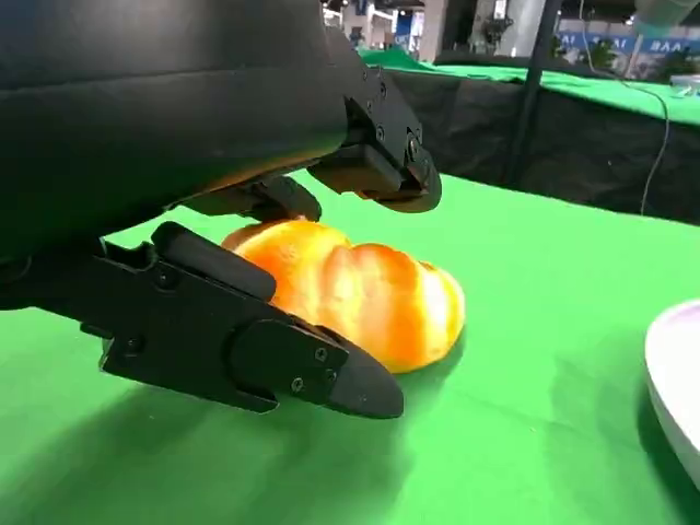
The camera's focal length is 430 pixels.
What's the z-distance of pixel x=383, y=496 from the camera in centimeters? ~12.0 cm
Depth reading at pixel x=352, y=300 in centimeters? ~13.8 cm
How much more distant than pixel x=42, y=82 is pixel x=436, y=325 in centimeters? ~10.2 cm
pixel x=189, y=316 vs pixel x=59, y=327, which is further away pixel x=59, y=327
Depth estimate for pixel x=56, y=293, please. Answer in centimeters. ~7.1 cm
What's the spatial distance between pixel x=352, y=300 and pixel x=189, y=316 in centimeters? ~6.2 cm
